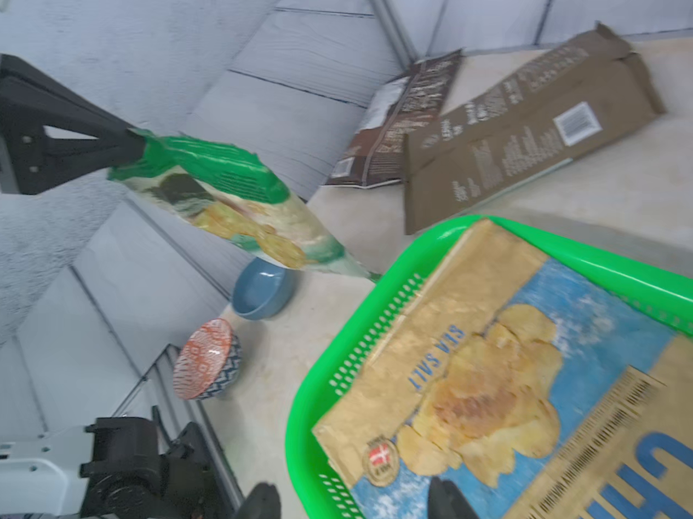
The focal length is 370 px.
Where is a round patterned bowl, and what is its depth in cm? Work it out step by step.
Position in the image: (210, 358)
Endpoints: (175, 392), (236, 335)
Size in pixels = sqrt((236 - 175)^2 + (392 - 335)^2) = 83 px
Physical size: about 11.2 cm
Distance = focal length * physical size / size in pixels = 370 * 11.2 / 83 = 49.9 cm
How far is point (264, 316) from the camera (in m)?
0.539
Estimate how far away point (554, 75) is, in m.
0.423
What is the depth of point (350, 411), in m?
0.282
